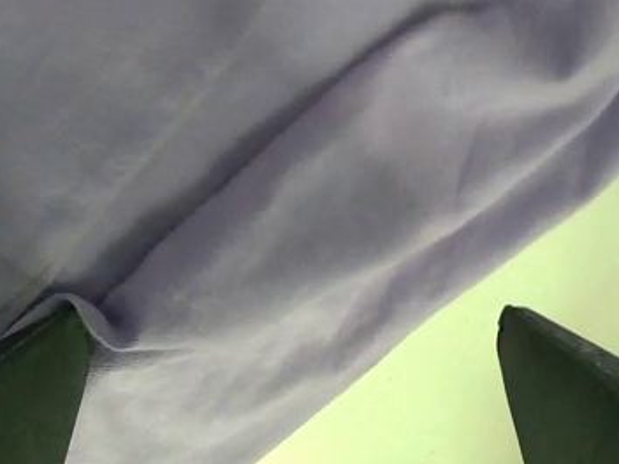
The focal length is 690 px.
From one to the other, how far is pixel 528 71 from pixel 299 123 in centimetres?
6.0

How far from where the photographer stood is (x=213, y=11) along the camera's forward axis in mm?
120

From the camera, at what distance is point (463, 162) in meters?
0.177

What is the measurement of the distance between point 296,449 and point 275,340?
72 mm

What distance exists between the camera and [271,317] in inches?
6.56

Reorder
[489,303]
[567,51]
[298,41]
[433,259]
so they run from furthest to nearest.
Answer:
1. [489,303]
2. [433,259]
3. [567,51]
4. [298,41]

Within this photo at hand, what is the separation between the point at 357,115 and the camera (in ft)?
0.497

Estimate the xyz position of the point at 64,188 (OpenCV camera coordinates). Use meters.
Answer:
(-0.044, -0.008, 0.123)

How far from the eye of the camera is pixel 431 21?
0.493 feet

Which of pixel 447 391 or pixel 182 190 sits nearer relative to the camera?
pixel 182 190

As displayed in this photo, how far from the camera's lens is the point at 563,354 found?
11.1 centimetres

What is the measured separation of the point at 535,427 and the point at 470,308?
4.77 inches

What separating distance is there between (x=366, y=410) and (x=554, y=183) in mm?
102

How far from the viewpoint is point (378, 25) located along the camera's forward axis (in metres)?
0.145

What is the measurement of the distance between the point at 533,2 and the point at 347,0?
0.171 feet

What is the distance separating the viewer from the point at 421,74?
154mm

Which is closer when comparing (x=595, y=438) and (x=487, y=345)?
(x=595, y=438)

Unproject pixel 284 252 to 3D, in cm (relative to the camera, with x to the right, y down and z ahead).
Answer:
(-0.6, 0.5, 15.7)

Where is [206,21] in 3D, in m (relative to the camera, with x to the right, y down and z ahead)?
(-0.018, -0.037, 0.121)

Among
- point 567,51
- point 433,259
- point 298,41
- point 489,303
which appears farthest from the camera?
point 489,303

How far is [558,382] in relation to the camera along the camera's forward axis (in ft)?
0.370

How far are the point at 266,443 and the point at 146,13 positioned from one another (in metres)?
0.142
